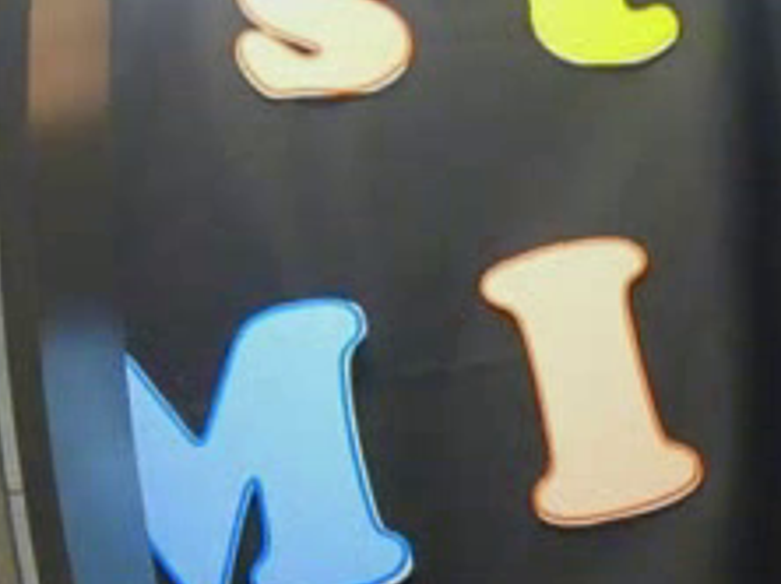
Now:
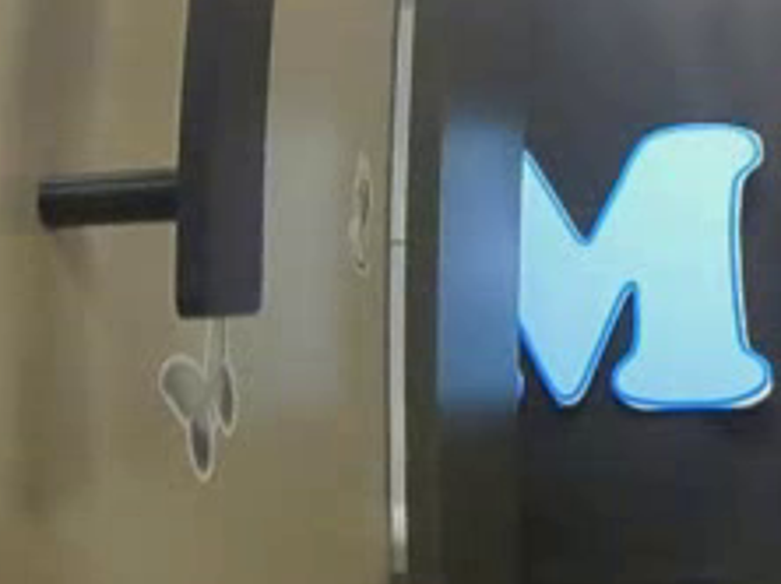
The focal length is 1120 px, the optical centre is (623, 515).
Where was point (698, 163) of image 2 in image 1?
[302, 342]
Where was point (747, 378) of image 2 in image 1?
[386, 558]
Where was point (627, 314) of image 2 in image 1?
[255, 512]
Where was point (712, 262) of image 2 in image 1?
[331, 444]
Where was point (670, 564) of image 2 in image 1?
out of view
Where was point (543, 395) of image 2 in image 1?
out of view
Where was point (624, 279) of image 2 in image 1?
[246, 476]
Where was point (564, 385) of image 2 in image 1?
out of view
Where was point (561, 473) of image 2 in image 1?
out of view
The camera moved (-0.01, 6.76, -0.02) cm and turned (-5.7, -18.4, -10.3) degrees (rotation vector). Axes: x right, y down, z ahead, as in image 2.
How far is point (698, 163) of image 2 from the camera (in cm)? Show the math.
In image 1: (302, 342)
Lens distortion: too large to triangulate
Depth ≈ 95.9 cm
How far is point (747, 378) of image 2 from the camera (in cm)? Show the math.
In image 1: (386, 558)
Lens distortion: too large to triangulate
Depth ≈ 96.5 cm
